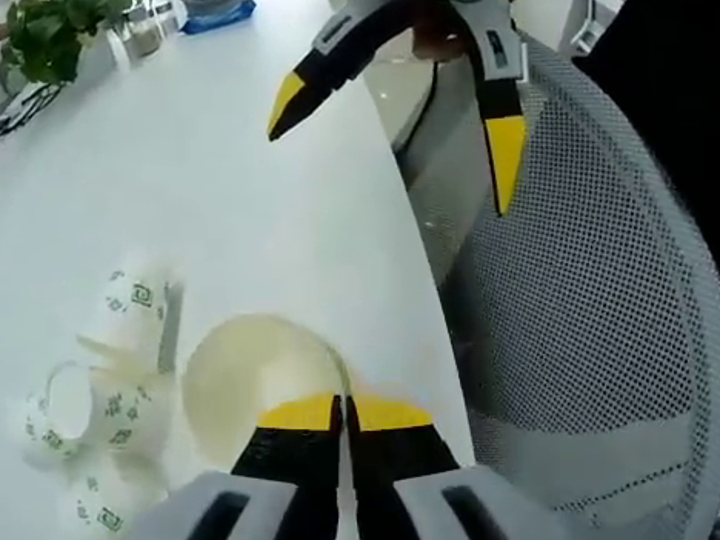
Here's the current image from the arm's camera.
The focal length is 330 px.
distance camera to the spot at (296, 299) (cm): 25.8
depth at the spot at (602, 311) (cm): 18.5
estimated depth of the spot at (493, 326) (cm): 28.7
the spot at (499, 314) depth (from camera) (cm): 28.2
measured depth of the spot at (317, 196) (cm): 30.4
